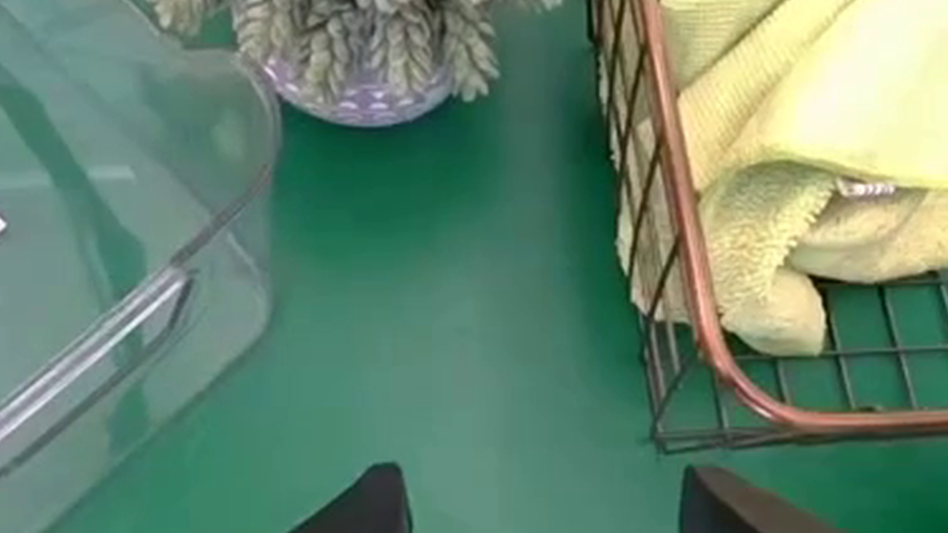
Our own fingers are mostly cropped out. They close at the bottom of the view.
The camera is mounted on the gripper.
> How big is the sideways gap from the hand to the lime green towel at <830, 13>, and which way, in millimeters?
Probably 95 mm to the right.
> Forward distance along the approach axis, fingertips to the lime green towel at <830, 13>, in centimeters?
Approximately 16.8 cm.
